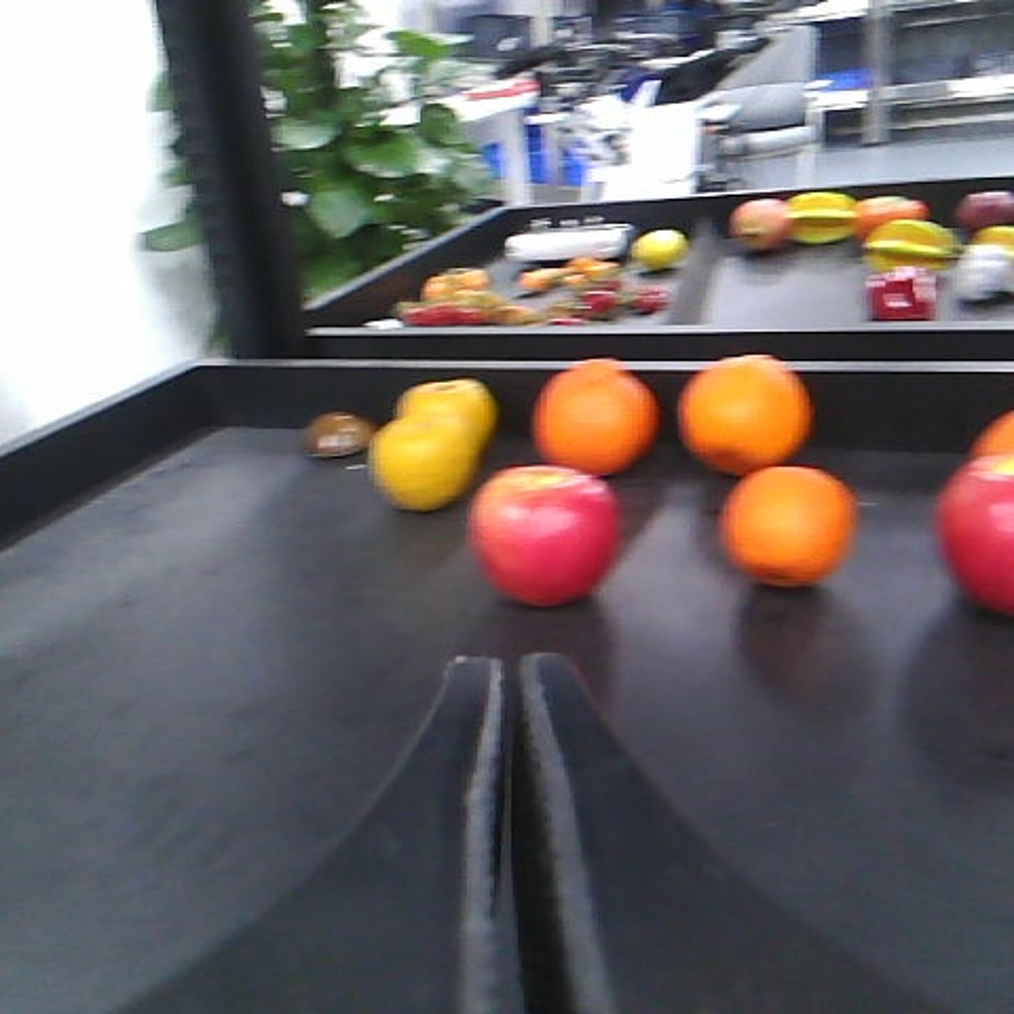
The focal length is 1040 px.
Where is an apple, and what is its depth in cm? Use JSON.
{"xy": [541, 518], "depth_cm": 65.0}
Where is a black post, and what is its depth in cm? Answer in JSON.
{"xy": [208, 32], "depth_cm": 100.8}
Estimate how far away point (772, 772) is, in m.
0.52
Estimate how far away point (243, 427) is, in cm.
109.9
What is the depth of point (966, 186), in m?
1.46
